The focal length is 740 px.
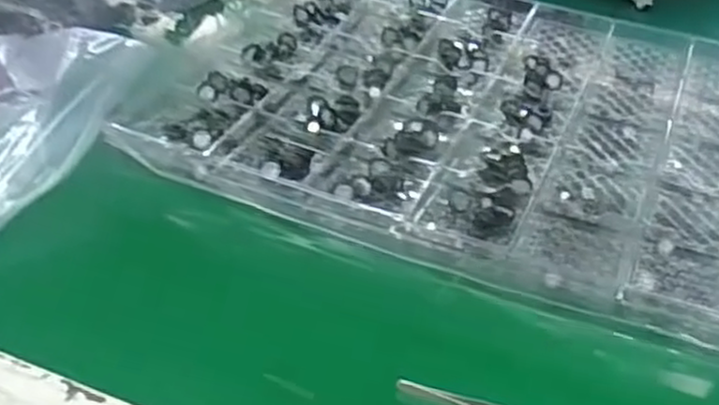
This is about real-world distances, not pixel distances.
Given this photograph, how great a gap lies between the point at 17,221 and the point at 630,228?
388mm

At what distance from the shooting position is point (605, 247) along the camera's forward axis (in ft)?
1.48

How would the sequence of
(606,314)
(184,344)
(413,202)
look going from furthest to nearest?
(184,344), (413,202), (606,314)

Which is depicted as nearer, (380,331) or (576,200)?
(576,200)

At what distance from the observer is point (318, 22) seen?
0.65m

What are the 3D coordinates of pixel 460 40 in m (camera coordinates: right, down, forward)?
(0.087, -0.137, 0.619)

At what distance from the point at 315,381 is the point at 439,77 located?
0.963 ft

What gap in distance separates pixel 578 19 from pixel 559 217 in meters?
0.27

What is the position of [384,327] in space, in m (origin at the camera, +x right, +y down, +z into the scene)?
(0.026, 0.113, 0.676)

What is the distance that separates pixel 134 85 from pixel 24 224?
0.400ft

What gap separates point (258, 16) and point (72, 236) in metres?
0.23

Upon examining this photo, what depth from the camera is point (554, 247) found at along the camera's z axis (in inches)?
18.06

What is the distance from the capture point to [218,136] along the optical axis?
0.54 metres

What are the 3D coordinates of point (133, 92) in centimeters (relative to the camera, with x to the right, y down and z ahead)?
(-15.5, -7.9, 56.9)

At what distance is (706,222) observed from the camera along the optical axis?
470mm

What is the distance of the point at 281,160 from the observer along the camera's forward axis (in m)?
0.52

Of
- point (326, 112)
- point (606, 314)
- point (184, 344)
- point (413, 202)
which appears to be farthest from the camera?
point (184, 344)

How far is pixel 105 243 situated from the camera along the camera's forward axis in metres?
0.56

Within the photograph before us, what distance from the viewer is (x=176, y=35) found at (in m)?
0.71

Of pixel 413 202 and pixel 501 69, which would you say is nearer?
pixel 413 202

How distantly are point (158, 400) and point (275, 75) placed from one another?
0.27m

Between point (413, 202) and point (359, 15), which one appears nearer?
point (413, 202)

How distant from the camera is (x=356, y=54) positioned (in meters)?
0.63
